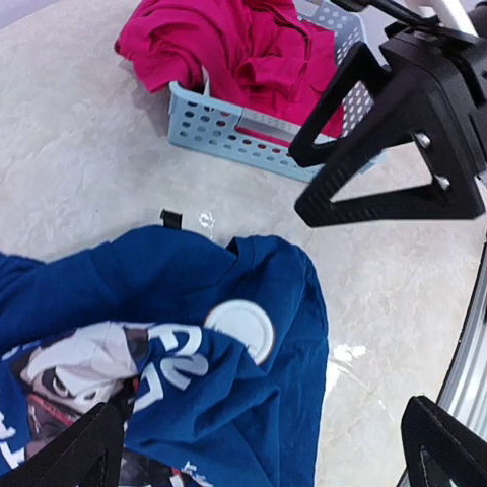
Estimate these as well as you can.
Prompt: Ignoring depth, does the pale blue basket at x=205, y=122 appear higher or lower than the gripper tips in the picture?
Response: higher

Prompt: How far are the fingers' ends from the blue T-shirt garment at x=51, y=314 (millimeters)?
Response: around 193 millimeters

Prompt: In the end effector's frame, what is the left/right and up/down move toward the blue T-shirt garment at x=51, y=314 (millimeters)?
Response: left by 145 millimeters, down by 53 millimeters

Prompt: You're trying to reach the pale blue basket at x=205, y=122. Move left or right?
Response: left

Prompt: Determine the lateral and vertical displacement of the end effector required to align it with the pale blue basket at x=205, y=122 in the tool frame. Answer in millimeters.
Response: left by 45 millimeters, up by 55 millimeters

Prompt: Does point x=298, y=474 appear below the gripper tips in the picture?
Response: yes

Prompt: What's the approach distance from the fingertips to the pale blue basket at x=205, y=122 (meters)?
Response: around 0.256 meters

